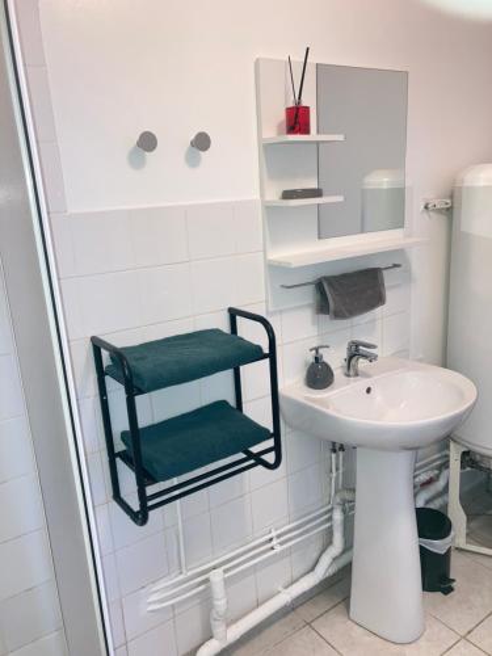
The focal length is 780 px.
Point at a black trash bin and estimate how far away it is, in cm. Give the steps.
Pixel: (434, 550)
Edge pixels: (430, 508), (442, 593)
Size in the image = √((442 − 430)² + (593 − 508)²) = 86 px
Physical size ≈ 27.7 cm
Distance = focal length × physical size / size in the image = 780 × 27.7 / 86 = 251.2 cm
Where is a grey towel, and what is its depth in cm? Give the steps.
Pixel: (350, 293)
Edge pixels: (318, 302), (383, 285)
Size in the image = √((383 − 318)² + (302 − 285)²) = 67 px
Physical size ≈ 20.5 cm
Distance = focal length × physical size / size in the image = 780 × 20.5 / 67 = 238.7 cm
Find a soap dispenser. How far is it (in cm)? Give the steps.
Pixel: (319, 370)
Edge pixels: (319, 389), (320, 344)
Size in the image = √((320 − 319)² + (389 − 344)²) = 45 px
Physical size ≈ 13.2 cm
Distance = focal length × physical size / size in the image = 780 × 13.2 / 45 = 228.8 cm
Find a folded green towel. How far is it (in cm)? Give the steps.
Pixel: (184, 358)
Edge pixels: (106, 371), (260, 347)
Size in the image = √((260 − 106)² + (371 − 347)²) = 156 px
Physical size ≈ 37.9 cm
Distance = focal length × physical size / size in the image = 780 × 37.9 / 156 = 189.5 cm
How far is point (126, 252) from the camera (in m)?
1.989
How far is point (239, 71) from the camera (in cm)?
208.9
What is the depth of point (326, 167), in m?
2.306
